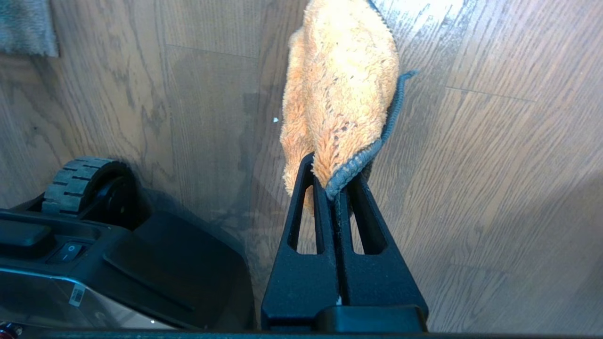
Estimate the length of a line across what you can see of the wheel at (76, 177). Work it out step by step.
Physical span ≈ 6.3 cm
Edges: (67, 163), (92, 200)
Span in the image = √((92 - 67)² + (200 - 163)²) = 45 px
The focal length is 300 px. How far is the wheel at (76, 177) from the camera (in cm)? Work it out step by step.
Distance from the camera = focal length · physical span / span in the image = 300 · 6.3 / 45 = 42.0 cm
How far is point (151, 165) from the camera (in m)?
0.501
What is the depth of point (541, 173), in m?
0.461
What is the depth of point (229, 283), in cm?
48.2
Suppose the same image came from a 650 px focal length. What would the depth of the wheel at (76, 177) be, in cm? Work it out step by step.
Distance from the camera = focal length · physical span / span in the image = 650 · 6.3 / 45 = 91.0 cm
